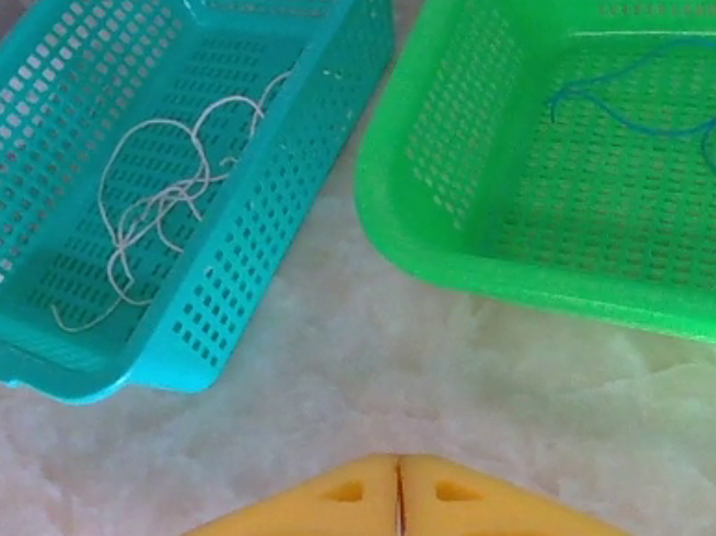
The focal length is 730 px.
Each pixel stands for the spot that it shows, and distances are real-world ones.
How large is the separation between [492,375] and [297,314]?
0.124 metres

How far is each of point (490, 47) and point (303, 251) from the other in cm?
16.8

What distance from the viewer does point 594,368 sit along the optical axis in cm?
35.9

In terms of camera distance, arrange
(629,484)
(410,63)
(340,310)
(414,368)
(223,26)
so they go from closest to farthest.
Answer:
(629,484) → (410,63) → (414,368) → (340,310) → (223,26)

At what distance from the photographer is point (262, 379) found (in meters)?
0.424

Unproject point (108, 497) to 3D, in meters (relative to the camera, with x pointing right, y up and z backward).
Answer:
(-0.139, -0.128, -0.422)

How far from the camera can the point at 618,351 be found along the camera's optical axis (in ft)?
1.178

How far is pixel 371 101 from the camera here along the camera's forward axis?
50.1 centimetres

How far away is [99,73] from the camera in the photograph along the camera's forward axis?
551 mm

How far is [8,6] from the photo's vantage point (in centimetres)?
74.0

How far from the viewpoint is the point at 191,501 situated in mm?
402

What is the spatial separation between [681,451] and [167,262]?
326 millimetres

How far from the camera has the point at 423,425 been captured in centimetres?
37.7

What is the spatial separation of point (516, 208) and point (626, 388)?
11.9 cm

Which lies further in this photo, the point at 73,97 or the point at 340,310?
the point at 73,97

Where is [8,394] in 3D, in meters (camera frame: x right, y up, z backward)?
(-0.226, -0.081, -0.487)

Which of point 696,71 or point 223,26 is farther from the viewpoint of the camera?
point 223,26

